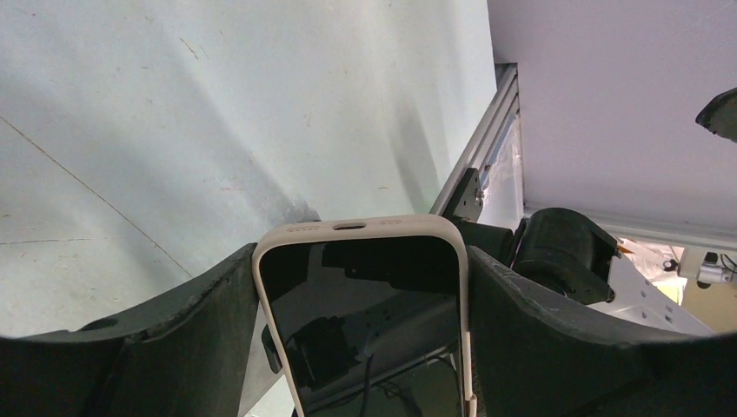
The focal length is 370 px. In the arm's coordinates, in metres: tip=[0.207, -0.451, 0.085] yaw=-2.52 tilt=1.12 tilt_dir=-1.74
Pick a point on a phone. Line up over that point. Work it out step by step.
Phone: at (361, 280)
Spot straight below the gripper: (244, 227)
Offset right in the picture ≈ -0.021 m (measured in the arm's xy plane; from this camera angle, the point appears right of the landing spot)
Offset up in the picture ≈ -0.001 m
Picture right, in the arm's axes = (cos(yaw), sin(yaw)) = (cos(-2.52), sin(-2.52)) = (-0.813, -0.582)
Picture up, in the arm's axes = (-sin(yaw), cos(yaw)) = (0.582, -0.813)
Move = offset right · picture right + offset up · picture up = -0.021 · (-0.813, -0.582) + (-0.001) · (0.582, -0.813) = (0.016, 0.013) m
Target = tip + move = (0.207, -0.451) + (0.016, 0.013) = (0.223, -0.438) m
Length of the move = √(0.016² + 0.013²) = 0.021 m
Already lined up (within 0.02 m)? 0.021 ≥ 0.02, so no
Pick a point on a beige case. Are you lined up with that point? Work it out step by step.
Beige case: at (415, 225)
Spot straight below the gripper: (244, 227)
Offset right in the picture ≈ -0.015 m (measured in the arm's xy plane; from this camera angle, the point appears right of the landing spot)
Offset up in the picture ≈ 0.019 m
Picture right, in the arm's axes = (cos(yaw), sin(yaw)) = (cos(-2.52), sin(-2.52)) = (-0.813, -0.582)
Picture up, in the arm's axes = (-sin(yaw), cos(yaw)) = (0.582, -0.813)
Move = offset right · picture right + offset up · picture up = -0.015 · (-0.813, -0.582) + 0.019 · (0.582, -0.813) = (0.023, -0.007) m
Target = tip + move = (0.207, -0.451) + (0.023, -0.007) = (0.230, -0.458) m
Length of the move = √(0.023² + (-0.007)²) = 0.024 m
Lined up (within 0.02 m)? 0.024 ≥ 0.02, so no
